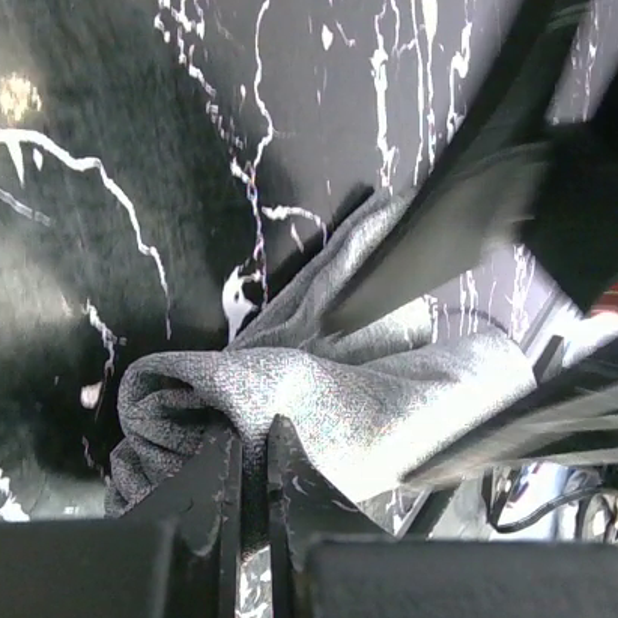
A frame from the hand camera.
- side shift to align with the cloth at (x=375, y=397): right 3.3 cm
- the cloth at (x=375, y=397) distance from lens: 17.1 cm
